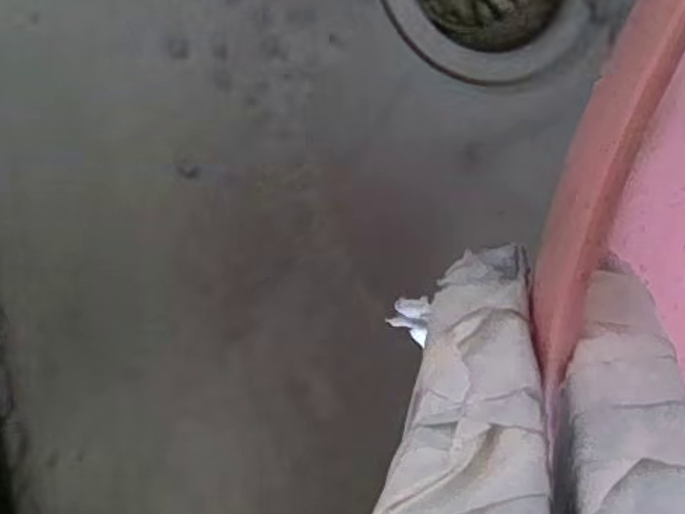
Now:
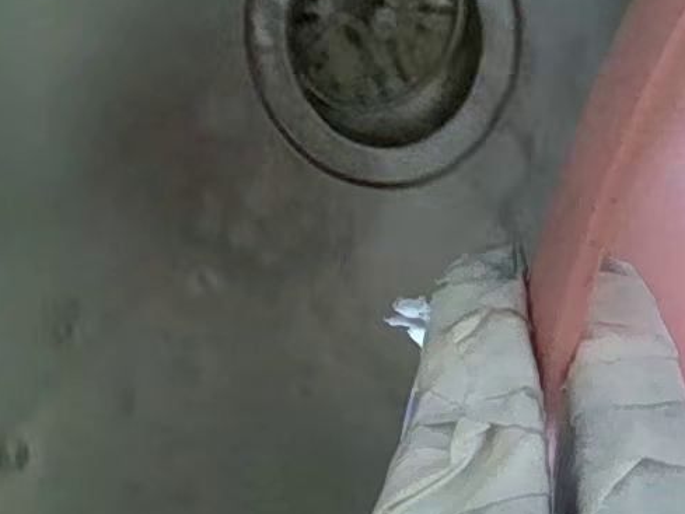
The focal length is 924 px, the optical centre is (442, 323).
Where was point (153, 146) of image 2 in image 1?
[317, 72]
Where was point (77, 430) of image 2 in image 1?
[290, 309]
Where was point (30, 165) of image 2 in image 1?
[228, 97]
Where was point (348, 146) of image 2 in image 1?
[470, 56]
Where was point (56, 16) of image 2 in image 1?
out of view
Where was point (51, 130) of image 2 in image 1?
[239, 68]
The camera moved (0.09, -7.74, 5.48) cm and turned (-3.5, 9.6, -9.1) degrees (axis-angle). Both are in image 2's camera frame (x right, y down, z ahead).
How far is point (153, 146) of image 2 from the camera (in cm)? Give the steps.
In image 1: (317, 72)
Lens distortion: small
Corrected for the turn = (317, 72) rotated by (3.5, -9.6, 9.1) degrees = (200, -30)
Parallax in y = -30 - 146 = -176 px
Pixels from centre = -30 - 323 = -353 px
Depth = (focal length · move down - pixels from centre · move ahead) / parallax = (924 · (-7.74) - (-353) · 5.48) / (-176) = (-7151.76 - (-1934.44)) / (-176) = -5217.32 / (-176) = 29.6 cm
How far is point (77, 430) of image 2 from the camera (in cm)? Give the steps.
In image 1: (290, 309)
Lens distortion: small
Corrected for the turn = (290, 309) rotated by (3.5, -9.6, 9.1) degrees = (134, 213)
Parallax in y = 213 - 430 = -217 px
Pixels from centre = 213 - 323 = -110 px
Depth = (focal length · move down - pixels from centre · move ahead) / parallax = (924 · (-7.74) - (-110) · 5.48) / (-217) = (-7151.76 - (-602.8)) / (-217) = -6548.96 / (-217) = 30.2 cm
